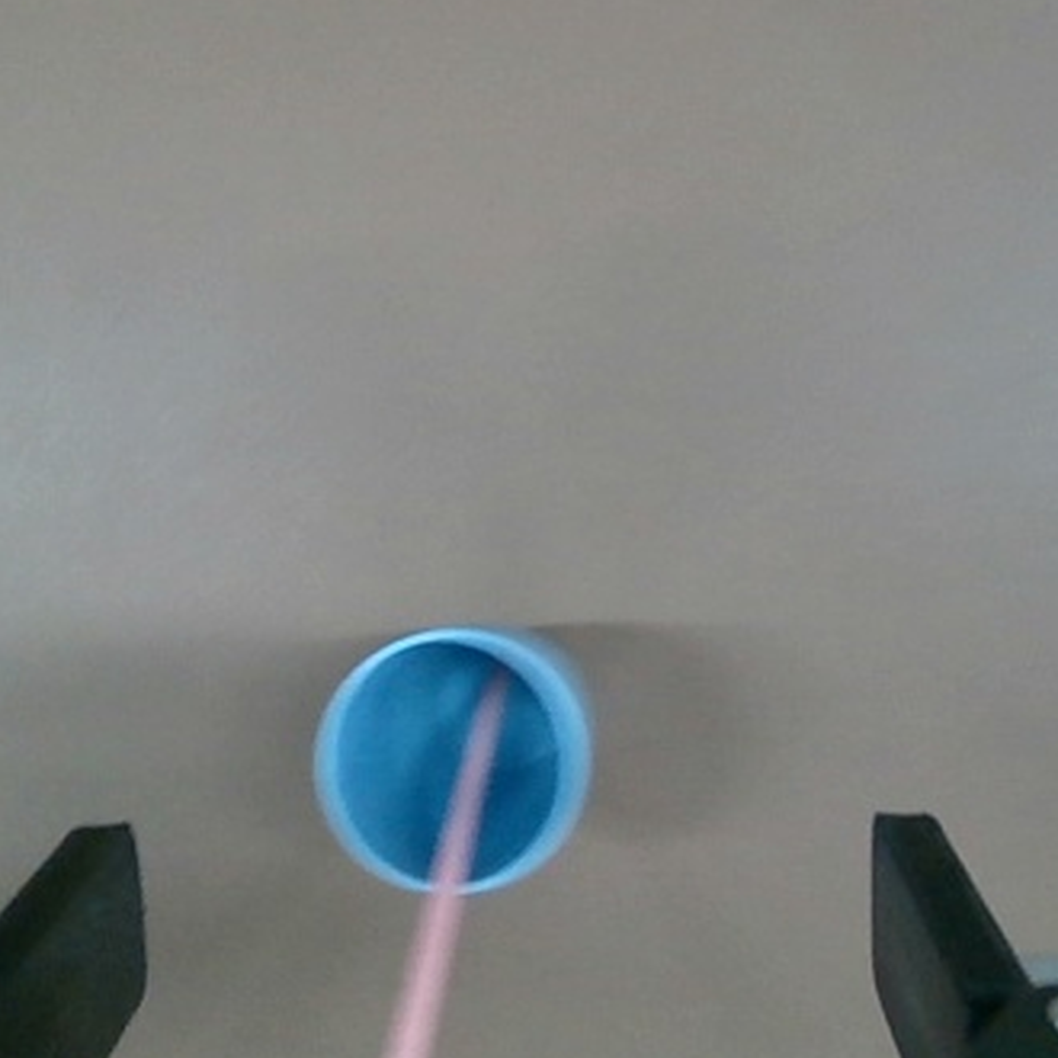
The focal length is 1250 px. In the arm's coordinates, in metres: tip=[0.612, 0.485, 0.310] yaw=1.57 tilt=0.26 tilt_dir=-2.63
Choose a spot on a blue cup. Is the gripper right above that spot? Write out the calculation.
Blue cup: pixel (395, 729)
Where the gripper would land: (664, 631)
Gap right in the picture ~ -0.094 m
Gap up in the picture ~ -0.031 m
Picture right, in the arm's axes = (cos(yaw), sin(yaw)) = (cos(1.57), sin(1.57)) = (0.001, 1.000)
Picture up, in the arm's axes = (-sin(yaw), cos(yaw)) = (-1.000, 0.001)
Move = gap right * picture right + gap up * picture up = -0.094 * (0.001, 1.000) + (-0.031) * (-1.000, 0.001) = (0.031, -0.094) m
New position = tip + move = (0.612, 0.485) + (0.031, -0.094) = (0.643, 0.391) m
Distance to move = sqrt(0.031**2 + (-0.094)**2) = 0.099 m
Lined up (within 0.02 m)? 0.099 >= 0.02, so no
